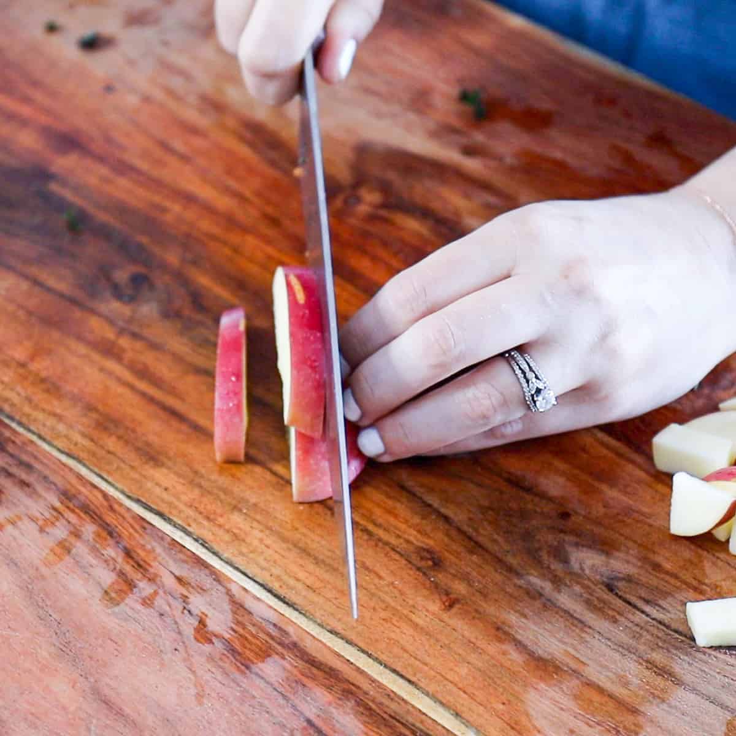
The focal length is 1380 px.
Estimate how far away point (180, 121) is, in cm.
58.7
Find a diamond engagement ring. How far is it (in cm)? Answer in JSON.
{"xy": [531, 381], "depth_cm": 45.3}
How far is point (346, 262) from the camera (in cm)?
53.7
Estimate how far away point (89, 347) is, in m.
0.51
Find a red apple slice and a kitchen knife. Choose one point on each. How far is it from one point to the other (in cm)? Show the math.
Red apple slice: at (299, 347), depth ≈ 46.8 cm
Kitchen knife: at (330, 314), depth ≈ 45.1 cm
Offset across the image ≈ 1.5 cm
Depth offset = 46.8 − 45.1 = 1.7 cm
Distance = √(offset across the image² + depth offset²) = √(1.5² + 1.7²) = 2.3 cm
